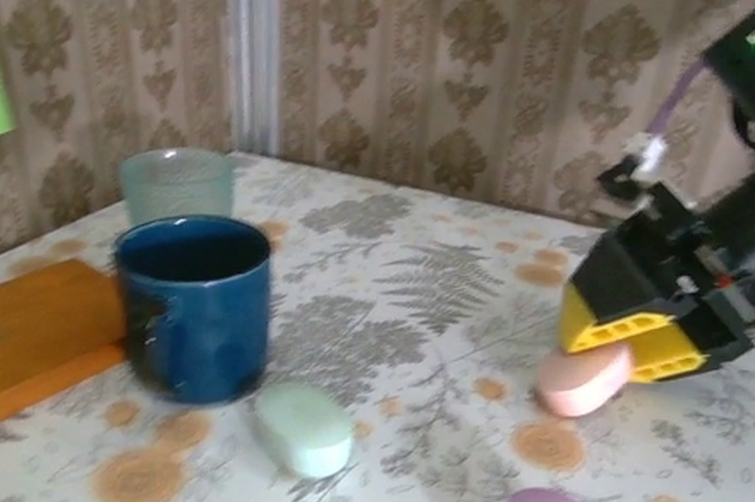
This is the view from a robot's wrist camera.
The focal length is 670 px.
> If the blue mug were pushed a little toward the right edge of the frame, would it get farther from the centre?
no
> Sharing only one half of the picture, left or right, which half would mostly show the blue mug?
left
